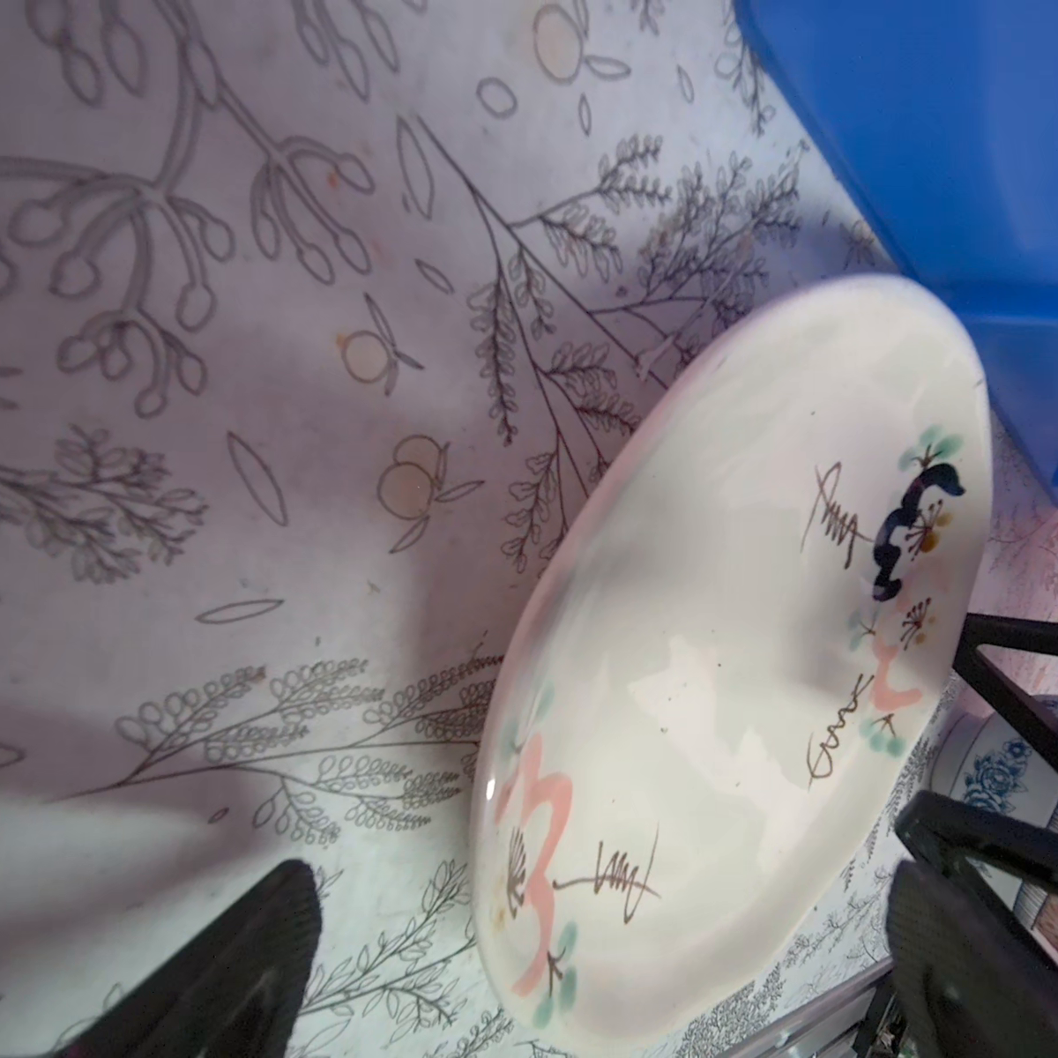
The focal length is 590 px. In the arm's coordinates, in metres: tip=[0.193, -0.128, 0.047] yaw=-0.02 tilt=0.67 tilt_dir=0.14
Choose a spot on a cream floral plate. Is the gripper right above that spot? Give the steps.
Cream floral plate: pixel (739, 633)
Spot straight below the gripper: (518, 802)
Error right in the image ≈ 0.075 m
Error up in the image ≈ 0.004 m
Image right, in the arm's axes = (cos(yaw), sin(yaw)) = (cos(-0.02), sin(-0.02)) = (1.000, -0.020)
Image up, in the arm's axes = (-sin(yaw), cos(yaw)) = (0.020, 1.000)
Move = error right × image right + error up × image up = 0.075 × (1.000, -0.020) + 0.004 × (0.020, 1.000) = (0.075, 0.003) m
New position = tip + move = (0.193, -0.128) + (0.075, 0.003) = (0.268, -0.125) m
Length of the move = √(0.075² + 0.003²) = 0.075 m
Lined up (within 0.02 m)? 0.075 ≥ 0.02, so no
